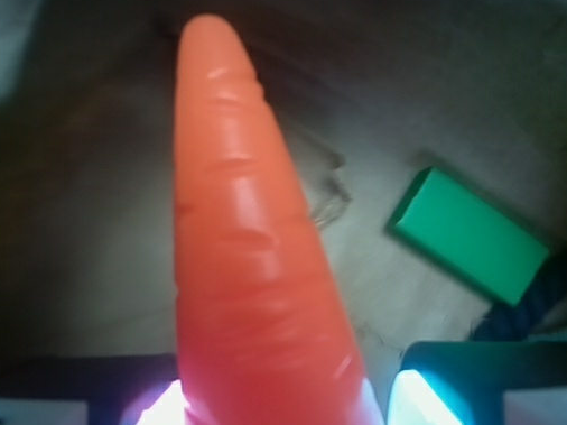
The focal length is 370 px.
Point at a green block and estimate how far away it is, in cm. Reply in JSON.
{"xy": [439, 218], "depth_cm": 14.6}
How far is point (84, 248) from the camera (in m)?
0.14
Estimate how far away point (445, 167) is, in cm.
15.0
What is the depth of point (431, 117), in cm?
13.9
